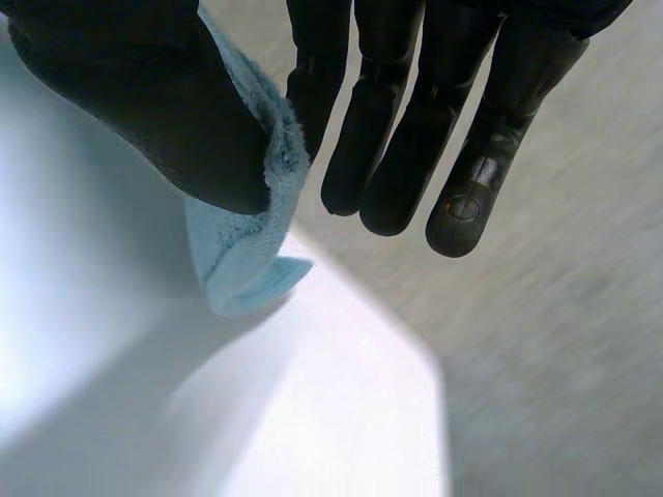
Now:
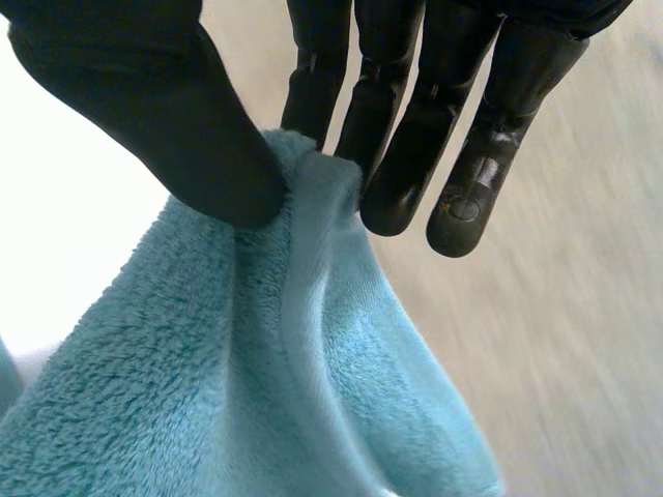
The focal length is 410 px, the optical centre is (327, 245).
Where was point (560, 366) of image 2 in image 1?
[549, 227]
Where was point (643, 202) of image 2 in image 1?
[601, 58]
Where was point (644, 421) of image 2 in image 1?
[628, 258]
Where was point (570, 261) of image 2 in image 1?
[542, 130]
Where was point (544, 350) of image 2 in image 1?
[532, 216]
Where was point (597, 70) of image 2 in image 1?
out of view
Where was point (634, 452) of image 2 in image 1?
[622, 286]
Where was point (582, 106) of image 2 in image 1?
out of view
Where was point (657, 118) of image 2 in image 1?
out of view
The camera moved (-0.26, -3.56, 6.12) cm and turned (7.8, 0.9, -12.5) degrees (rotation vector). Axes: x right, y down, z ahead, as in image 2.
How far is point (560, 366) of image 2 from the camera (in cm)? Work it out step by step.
Same point in image 1: (549, 227)
Lens distortion: small
Corrected for the turn = (549, 227) rotated by (-7.8, -0.9, 12.5) degrees = (536, 330)
Parallax in y = 330 - 366 = -36 px
Pixels from centre = 330 - 245 = 85 px
Depth = (focal length * move down - pixels from centre * move ahead) / parallax = (410 * (-3.56) - 85 * 6.12) / (-36) = (-1459.6 - 520.2) / (-36) = -1979.8 / (-36) = 55.0 cm
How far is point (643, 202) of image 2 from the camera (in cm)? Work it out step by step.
Same point in image 1: (601, 58)
Lens distortion: small
Corrected for the turn = (601, 58) rotated by (-7.8, -0.9, 12.5) degrees = (607, 181)
Parallax in x = 607 - 643 = -36 px
Pixels from centre = 607 - 327 = 280 px
Depth = (focal length * move right - pixels from centre * move ahead) / parallax = (410 * (-0.26) - 280 * 6.12) / (-36) = (-106.6 - 1713.6) / (-36) = -1820.2 / (-36) = 50.6 cm
